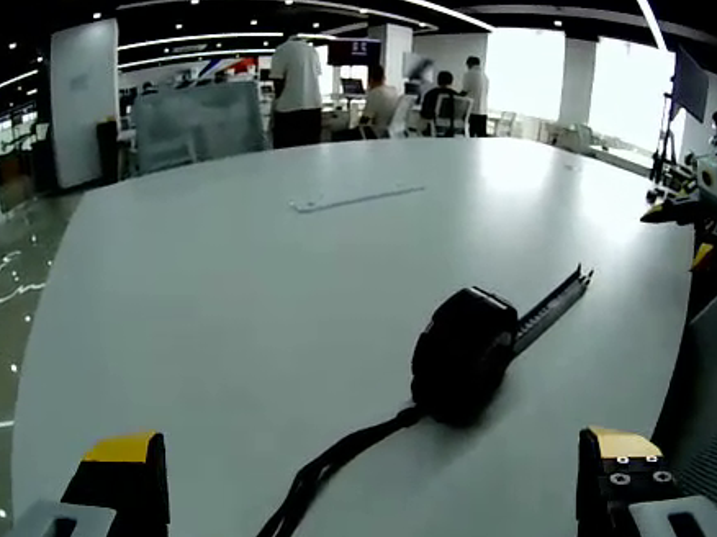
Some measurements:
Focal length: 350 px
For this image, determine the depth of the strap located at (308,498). 17.9 cm
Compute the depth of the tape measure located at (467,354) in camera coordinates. 21.2 cm
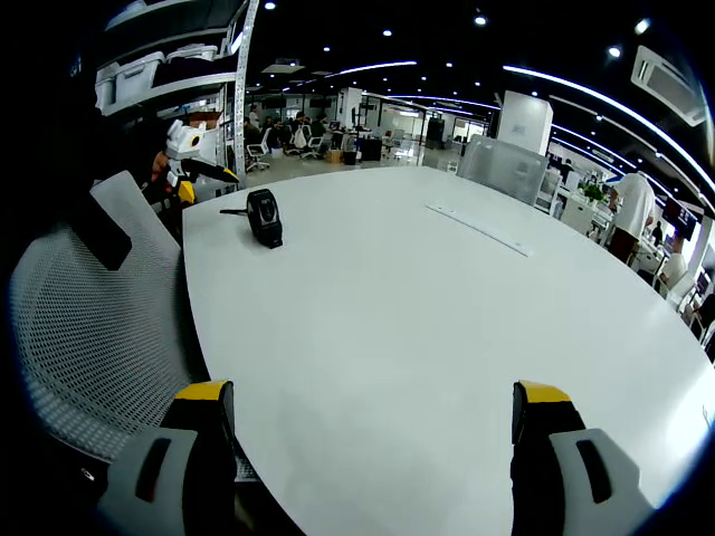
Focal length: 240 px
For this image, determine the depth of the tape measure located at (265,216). 37.6 cm
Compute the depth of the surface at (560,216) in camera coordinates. 225.7 cm
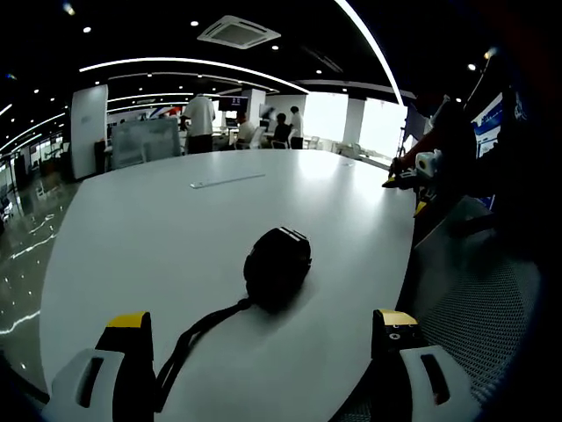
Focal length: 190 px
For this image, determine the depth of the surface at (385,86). 372.0 cm
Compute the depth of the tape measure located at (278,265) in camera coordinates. 20.4 cm
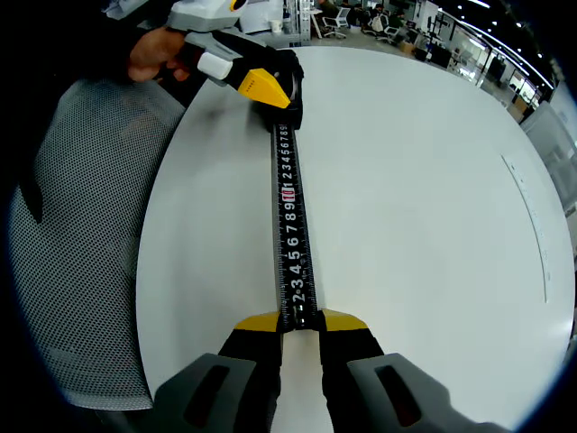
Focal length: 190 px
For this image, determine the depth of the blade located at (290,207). 13.8 cm
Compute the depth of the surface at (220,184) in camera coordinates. 17.7 cm
